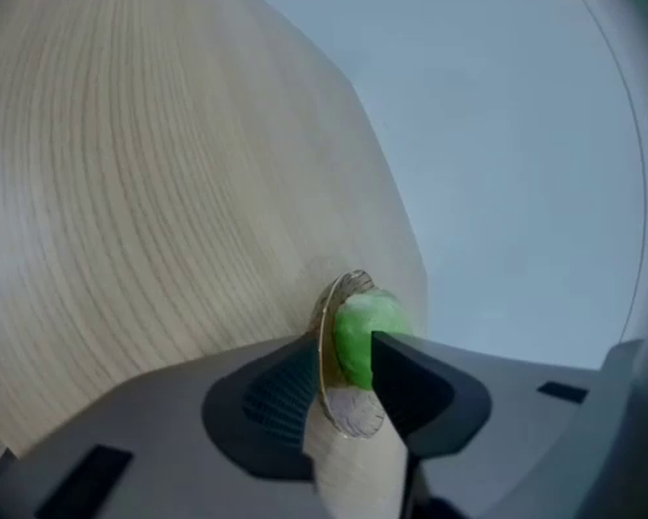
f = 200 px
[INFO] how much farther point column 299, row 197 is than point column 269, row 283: 4.9 centimetres
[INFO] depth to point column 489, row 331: 89.7 centimetres
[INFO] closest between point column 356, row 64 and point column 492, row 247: point column 356, row 64
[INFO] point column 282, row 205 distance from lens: 16.6 centimetres
